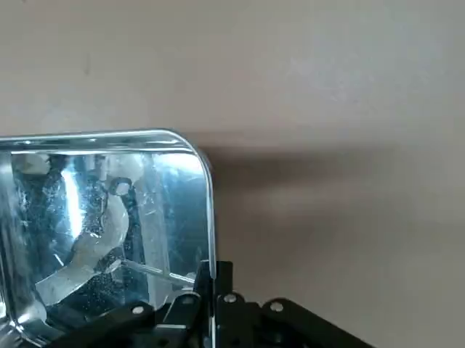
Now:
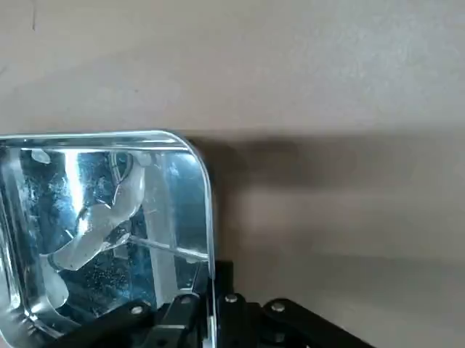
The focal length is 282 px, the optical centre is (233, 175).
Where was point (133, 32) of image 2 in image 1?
[163, 75]
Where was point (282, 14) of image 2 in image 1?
[269, 68]
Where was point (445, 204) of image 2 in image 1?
[373, 184]
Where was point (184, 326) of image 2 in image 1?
on the gripper
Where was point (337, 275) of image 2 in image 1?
[311, 236]
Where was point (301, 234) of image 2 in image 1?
[287, 211]
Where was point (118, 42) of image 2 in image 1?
[152, 82]
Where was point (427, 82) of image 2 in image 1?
[357, 111]
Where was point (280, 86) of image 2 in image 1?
[269, 113]
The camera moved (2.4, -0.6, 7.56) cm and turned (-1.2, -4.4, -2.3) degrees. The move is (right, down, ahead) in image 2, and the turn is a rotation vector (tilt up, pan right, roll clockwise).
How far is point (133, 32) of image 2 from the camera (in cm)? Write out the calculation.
Same point in image 1: (163, 75)
Lens distortion: small
With the camera's turn undone = (163, 75) rotated by (1.2, 4.4, 2.3) degrees = (189, 68)
Parallax in x = 189 - 133 = 56 px
Pixels from centre = 189 - 233 = -44 px
Depth = (focal length * move right - pixels from centre * move ahead) / parallax = (282 * 2.4 - (-44) * 7.56) / 56 = (676.8 - (-332.64)) / 56 = 1009.44 / 56 = 18.0 cm
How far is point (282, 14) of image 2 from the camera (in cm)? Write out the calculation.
Same point in image 1: (269, 68)
Lens distortion: small
With the camera's turn undone = (269, 68) rotated by (1.2, 4.4, 2.3) degrees = (296, 62)
Parallax in y = 62 - 14 = 48 px
Pixels from centre = 62 - 175 = -113 px
Depth = (focal length * move down - pixels from centre * move ahead) / parallax = (282 * (-0.6) - (-113) * 7.56) / 48 = (-169.2 - (-854.28)) / 48 = 685.08 / 48 = 14.3 cm
